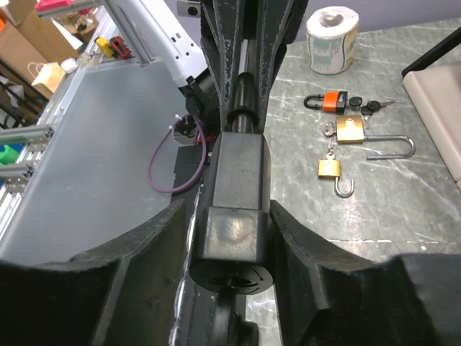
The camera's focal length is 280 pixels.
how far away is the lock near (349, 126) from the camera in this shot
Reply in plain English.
The picture puts the lock near (349, 126) at a depth of 20.7 in.
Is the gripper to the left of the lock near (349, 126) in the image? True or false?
True
